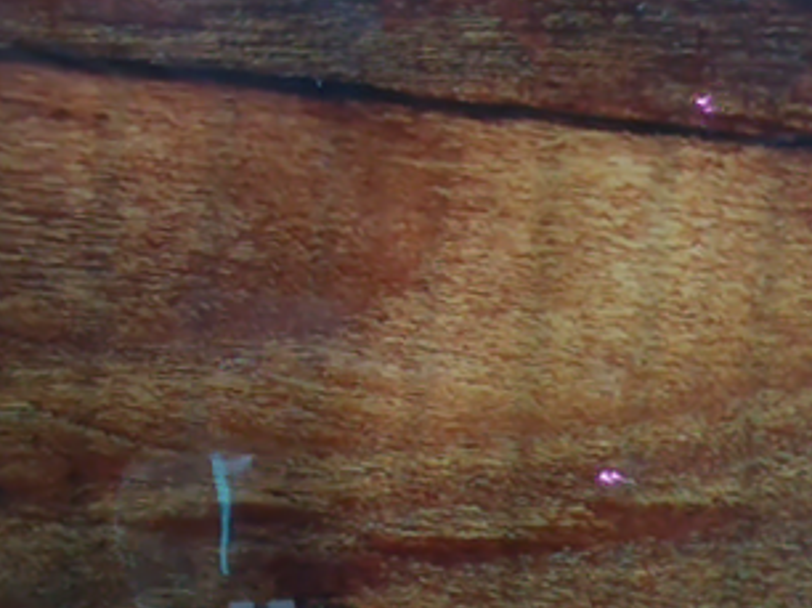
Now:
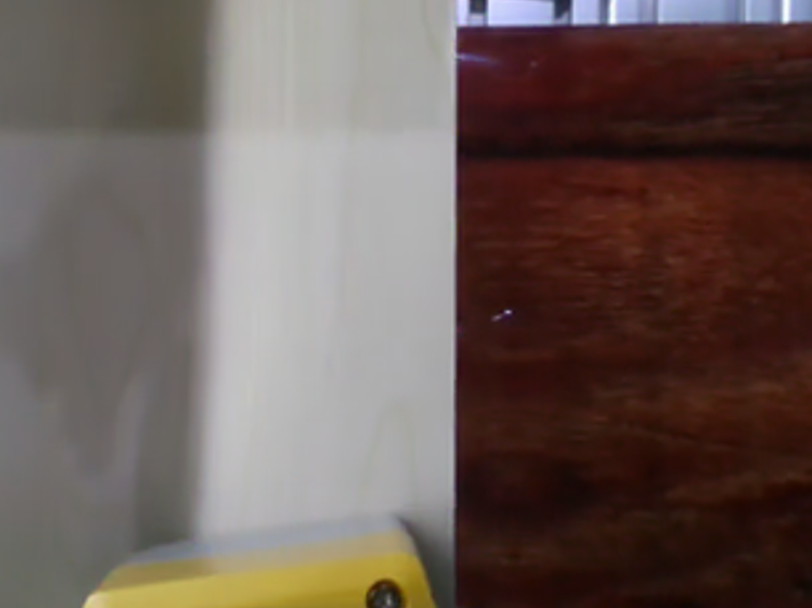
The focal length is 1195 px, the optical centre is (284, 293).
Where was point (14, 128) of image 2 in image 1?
out of view
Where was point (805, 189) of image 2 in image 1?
[304, 135]
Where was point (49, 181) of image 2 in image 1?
out of view
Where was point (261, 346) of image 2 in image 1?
out of view
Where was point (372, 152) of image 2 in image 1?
out of view
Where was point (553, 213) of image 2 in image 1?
out of view
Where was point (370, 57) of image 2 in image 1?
out of view
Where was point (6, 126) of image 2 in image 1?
out of view
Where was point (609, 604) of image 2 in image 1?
out of view
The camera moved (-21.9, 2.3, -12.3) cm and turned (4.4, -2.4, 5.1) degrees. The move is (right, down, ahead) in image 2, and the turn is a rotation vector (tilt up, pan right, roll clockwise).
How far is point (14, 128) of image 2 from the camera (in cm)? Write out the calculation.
In image 1: out of view, so can't triangulate
Estimated depth ~ 31.0 cm
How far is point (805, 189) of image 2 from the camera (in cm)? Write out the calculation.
In image 1: (304, 135)
Lens distortion: small
With the camera's turn undone = (304, 135) rotated by (-4.4, 2.4, -5.1) degrees = (344, 224)
Parallax in x = 344 - 805 = -461 px
Pixels from centre = 344 - 284 = 60 px
Depth = (focal length * move right - pixels from centre * move ahead) / parallax = (1195 * (-21.9) - 60 * (-12.3)) / (-461) = (-26170.5 - (-738)) / (-461) = -25432.5 / (-461) = 55.2 cm
